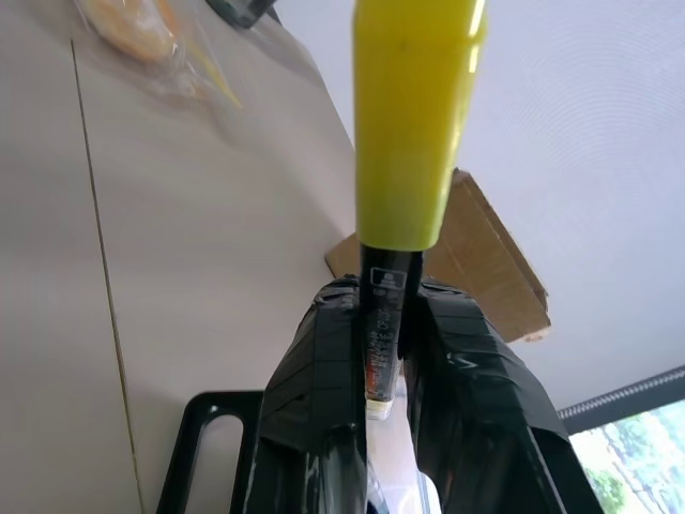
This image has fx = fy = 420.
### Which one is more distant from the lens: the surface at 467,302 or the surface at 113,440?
surface at 113,440

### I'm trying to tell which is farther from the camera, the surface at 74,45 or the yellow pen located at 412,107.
surface at 74,45

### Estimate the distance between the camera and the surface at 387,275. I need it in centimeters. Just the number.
7.1

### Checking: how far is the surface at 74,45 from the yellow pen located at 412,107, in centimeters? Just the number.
30.4

